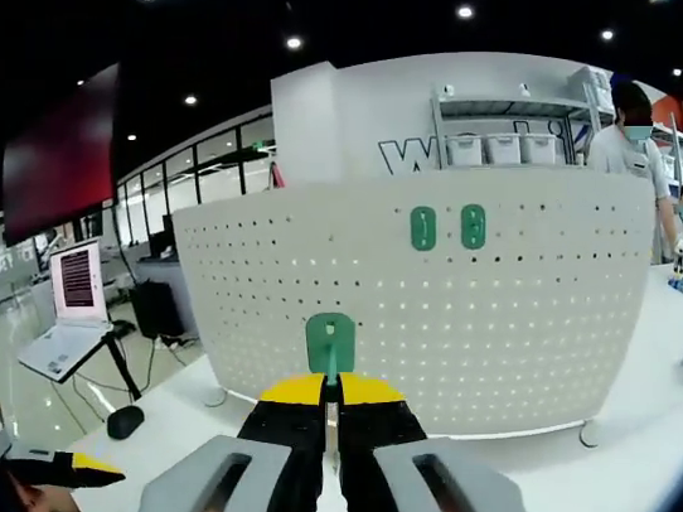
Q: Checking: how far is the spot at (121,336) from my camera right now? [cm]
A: Depth: 213.0 centimeters.
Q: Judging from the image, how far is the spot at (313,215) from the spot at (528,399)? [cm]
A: Straight line: 37.8 centimeters.
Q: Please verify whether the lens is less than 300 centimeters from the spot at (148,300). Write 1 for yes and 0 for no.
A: 1
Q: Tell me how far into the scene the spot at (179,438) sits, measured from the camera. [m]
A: The camera is 0.322 meters from the spot at (179,438).
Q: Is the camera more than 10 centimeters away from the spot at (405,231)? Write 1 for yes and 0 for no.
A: 1
